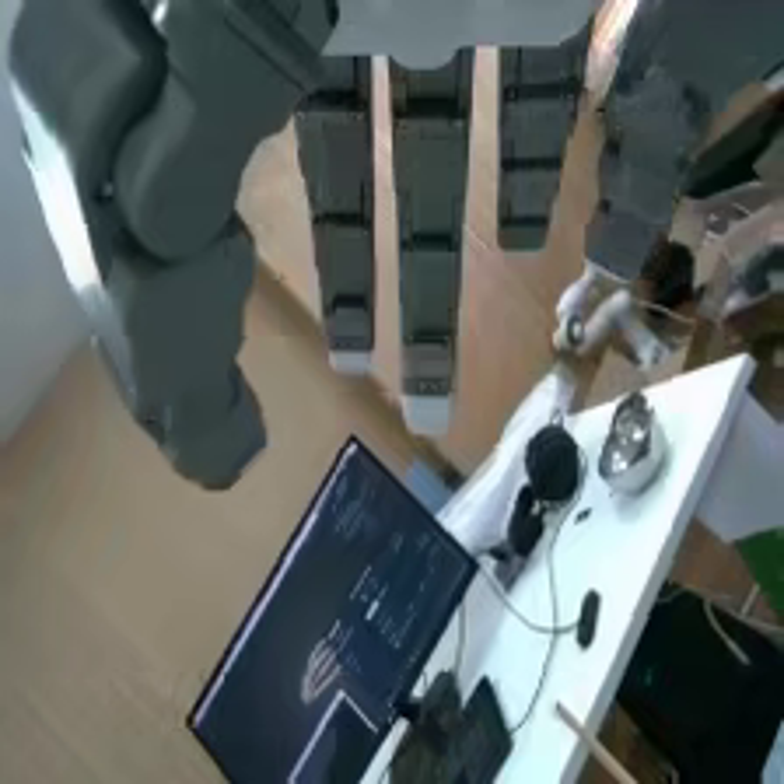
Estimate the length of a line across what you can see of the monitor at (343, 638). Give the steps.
Real span ≈ 33.1 cm
Endpoints: (259, 590), (414, 679)
Span in the image = √((414 − 259)² + (679 − 590)²) = 179 px
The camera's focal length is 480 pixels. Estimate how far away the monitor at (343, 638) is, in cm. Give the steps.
Depth = focal length × real span ÷ span in the image = 480 × 33.1 ÷ 179 = 88.8 cm
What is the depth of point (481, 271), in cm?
276.8
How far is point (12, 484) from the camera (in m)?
2.46
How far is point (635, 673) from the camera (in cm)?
93.0
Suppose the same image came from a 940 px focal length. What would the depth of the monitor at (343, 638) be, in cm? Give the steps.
Depth = focal length × real span ÷ span in the image = 940 × 33.1 ÷ 179 = 173.8 cm
